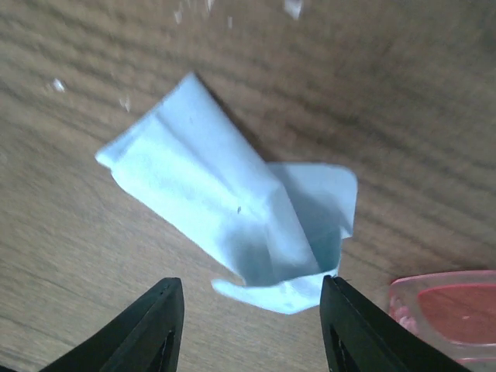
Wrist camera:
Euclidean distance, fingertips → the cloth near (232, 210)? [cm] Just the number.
6.5
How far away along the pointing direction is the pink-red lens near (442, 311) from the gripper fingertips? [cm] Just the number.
5.2
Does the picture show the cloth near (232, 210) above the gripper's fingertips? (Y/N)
Y
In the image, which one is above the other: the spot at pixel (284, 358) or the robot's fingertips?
the robot's fingertips
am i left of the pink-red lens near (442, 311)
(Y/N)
Y
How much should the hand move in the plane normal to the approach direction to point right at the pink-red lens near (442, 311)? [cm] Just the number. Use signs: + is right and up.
10.7, -6.3
